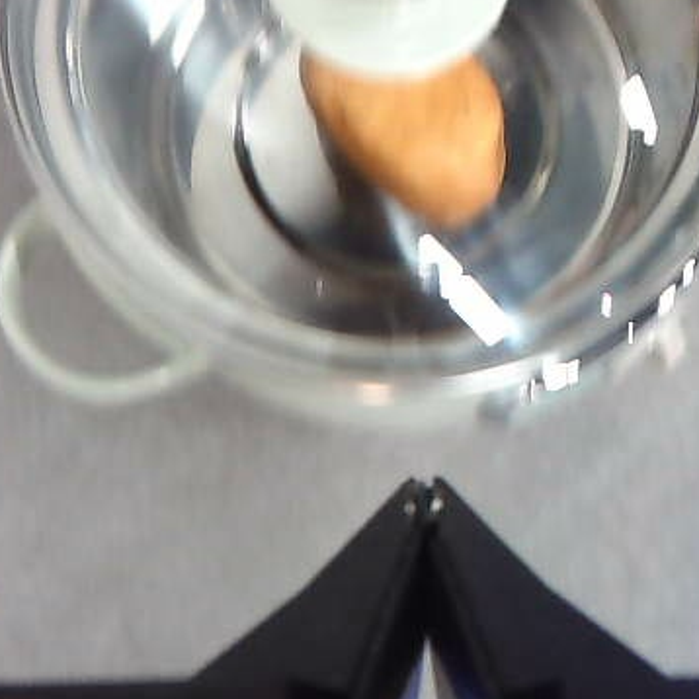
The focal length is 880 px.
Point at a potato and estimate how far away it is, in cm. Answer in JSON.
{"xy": [405, 135], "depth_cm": 30.3}
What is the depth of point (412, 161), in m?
0.314
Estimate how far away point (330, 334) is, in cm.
27.1
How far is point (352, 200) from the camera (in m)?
0.368
